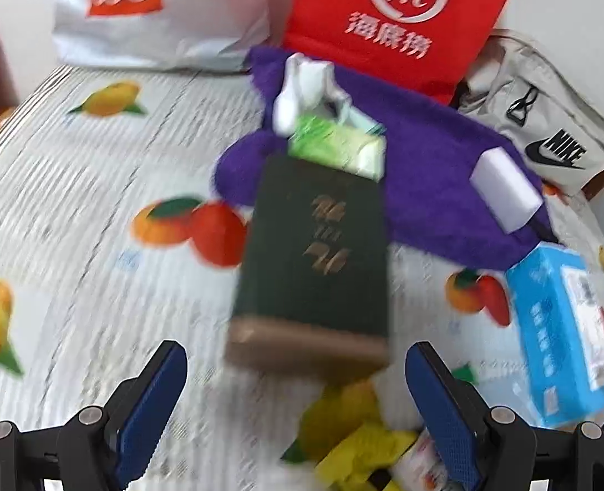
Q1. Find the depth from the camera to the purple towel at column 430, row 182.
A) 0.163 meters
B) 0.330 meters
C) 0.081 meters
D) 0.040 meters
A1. B

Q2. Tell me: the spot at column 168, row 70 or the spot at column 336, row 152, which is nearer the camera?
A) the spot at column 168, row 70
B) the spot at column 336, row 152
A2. B

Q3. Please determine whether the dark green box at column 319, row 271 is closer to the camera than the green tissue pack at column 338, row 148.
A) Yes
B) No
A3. A

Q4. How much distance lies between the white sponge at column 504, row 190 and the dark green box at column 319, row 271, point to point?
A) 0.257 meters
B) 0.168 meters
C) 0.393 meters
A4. A

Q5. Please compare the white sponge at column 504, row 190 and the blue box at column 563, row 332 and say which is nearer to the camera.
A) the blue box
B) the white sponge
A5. A

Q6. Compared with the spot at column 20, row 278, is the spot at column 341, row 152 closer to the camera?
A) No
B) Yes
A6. A

